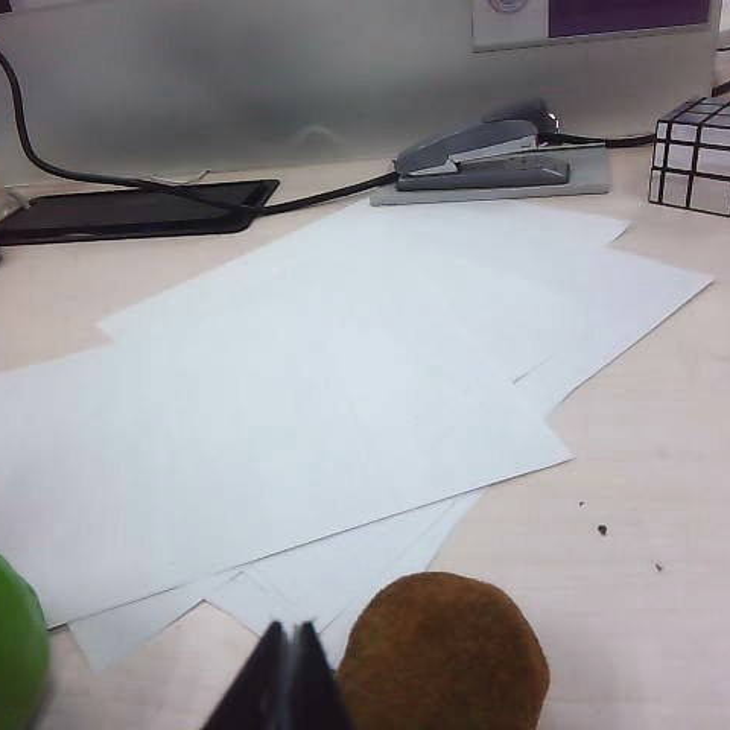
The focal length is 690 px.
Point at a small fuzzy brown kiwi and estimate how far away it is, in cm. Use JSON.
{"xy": [444, 654], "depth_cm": 17.7}
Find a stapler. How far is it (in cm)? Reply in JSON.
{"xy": [495, 155], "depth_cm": 53.8}
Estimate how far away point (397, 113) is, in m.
0.629
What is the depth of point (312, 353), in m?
0.394
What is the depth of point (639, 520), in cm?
26.4
